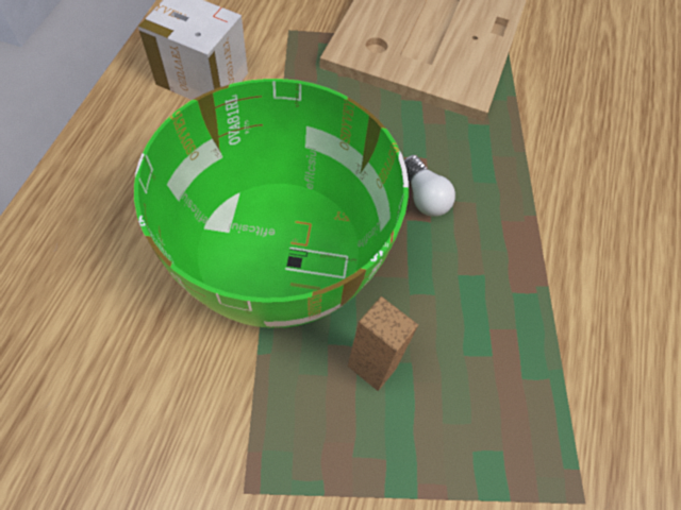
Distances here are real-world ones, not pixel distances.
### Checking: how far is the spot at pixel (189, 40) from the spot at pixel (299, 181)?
13.7 cm

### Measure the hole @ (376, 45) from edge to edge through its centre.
2.1 cm

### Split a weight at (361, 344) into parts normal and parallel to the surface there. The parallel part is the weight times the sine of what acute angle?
90°

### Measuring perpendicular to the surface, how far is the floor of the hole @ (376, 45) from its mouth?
0.8 cm

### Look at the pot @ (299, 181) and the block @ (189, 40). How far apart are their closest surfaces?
7.1 cm

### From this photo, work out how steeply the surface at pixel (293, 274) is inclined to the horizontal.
0°

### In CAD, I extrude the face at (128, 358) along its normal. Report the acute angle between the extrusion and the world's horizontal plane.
90°

